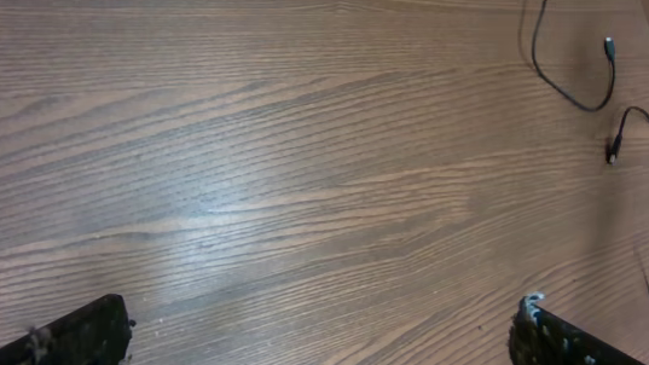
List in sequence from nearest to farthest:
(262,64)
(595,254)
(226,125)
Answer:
(226,125)
(262,64)
(595,254)

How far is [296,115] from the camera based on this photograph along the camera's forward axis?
0.415m

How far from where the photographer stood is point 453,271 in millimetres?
458

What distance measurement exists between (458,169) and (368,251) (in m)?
0.165

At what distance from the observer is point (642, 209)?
621mm

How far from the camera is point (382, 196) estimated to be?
438mm

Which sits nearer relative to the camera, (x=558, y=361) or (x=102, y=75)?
(x=558, y=361)

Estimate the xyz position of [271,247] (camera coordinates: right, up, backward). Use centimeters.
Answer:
(-5.1, -6.2, -38.0)

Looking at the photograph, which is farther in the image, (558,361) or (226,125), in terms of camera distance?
(226,125)

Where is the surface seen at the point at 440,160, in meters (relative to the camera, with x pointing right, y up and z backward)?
(0.142, 0.027, -0.479)

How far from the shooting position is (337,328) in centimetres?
39.2

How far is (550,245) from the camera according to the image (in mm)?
527

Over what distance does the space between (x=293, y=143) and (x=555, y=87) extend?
43.5cm

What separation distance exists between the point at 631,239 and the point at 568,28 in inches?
13.70

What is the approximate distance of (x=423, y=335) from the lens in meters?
0.429

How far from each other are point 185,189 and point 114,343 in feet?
0.926

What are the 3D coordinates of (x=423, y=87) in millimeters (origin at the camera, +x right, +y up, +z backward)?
(124, 118, -488)

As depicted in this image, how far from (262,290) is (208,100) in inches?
7.46

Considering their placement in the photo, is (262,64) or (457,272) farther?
(457,272)

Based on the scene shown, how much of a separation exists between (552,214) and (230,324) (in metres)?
0.450

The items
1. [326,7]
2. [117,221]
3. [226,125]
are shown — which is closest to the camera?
[117,221]

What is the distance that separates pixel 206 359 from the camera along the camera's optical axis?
1.120 feet

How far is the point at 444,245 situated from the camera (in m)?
0.459
